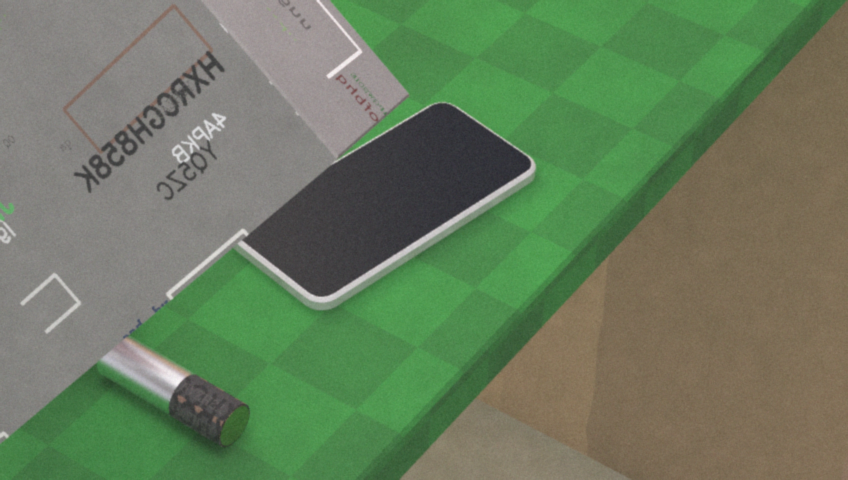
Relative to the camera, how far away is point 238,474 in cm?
96.6

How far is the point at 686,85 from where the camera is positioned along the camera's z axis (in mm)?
1166

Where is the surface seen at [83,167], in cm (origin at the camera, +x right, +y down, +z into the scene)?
(-10.4, -2.2, 69.3)

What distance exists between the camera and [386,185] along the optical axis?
1.091 meters

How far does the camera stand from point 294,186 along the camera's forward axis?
669 millimetres

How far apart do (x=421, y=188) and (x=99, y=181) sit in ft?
1.342

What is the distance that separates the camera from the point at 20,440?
97.7cm

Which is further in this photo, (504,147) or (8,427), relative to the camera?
(504,147)

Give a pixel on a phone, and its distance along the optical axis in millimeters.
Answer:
[385, 205], 1081 millimeters

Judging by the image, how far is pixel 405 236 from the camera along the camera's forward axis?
1065 mm

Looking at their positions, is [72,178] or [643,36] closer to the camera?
[72,178]

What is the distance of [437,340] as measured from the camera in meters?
1.028

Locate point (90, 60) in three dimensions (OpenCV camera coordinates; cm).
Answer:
(-9.9, -5.4, 67.8)

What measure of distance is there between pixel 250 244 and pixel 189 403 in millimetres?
112

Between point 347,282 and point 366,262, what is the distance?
16mm

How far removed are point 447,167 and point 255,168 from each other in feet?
1.426

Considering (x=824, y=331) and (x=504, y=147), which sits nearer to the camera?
(x=504, y=147)

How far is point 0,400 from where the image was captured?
738 mm
